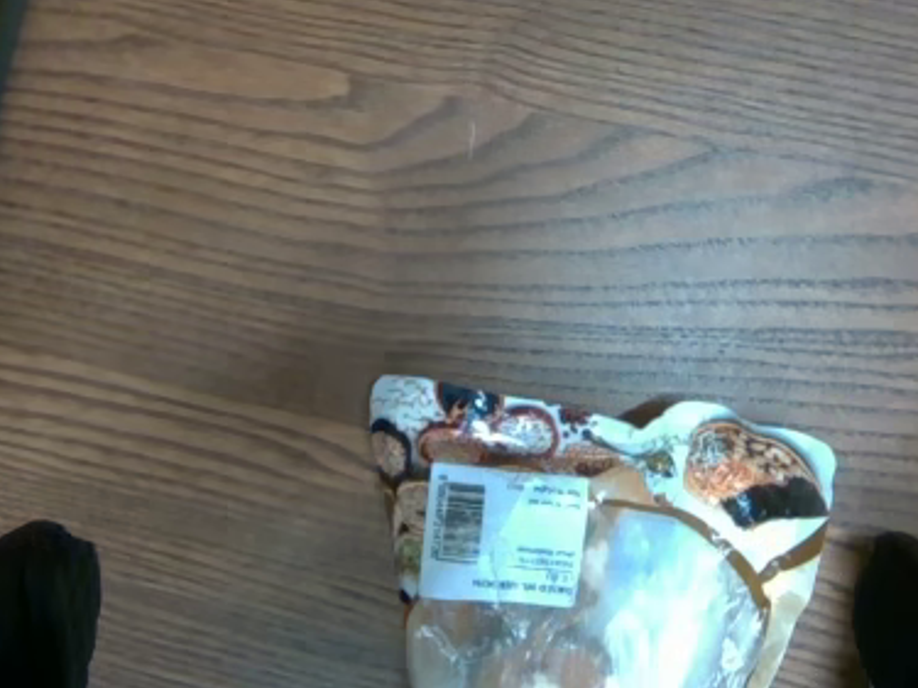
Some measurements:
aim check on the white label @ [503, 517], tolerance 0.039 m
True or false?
False
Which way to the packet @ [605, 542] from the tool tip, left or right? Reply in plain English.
To center on the packet @ [605, 542], the arm must translate right.
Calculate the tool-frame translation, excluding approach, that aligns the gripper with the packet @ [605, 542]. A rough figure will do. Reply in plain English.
The sideways and vertical offset from the gripper's axis to the packet @ [605, 542] is 4 cm right and 11 cm down.
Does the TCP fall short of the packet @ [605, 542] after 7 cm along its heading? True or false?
True
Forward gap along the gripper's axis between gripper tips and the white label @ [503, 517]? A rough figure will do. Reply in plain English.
The gripper's remaining advance to be level with the white label @ [503, 517] is 11 cm.
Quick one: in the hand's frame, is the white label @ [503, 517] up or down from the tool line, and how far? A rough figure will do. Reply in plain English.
In the gripper's frame, the vertical correction needed to align with the white label @ [503, 517] is 10 cm down.
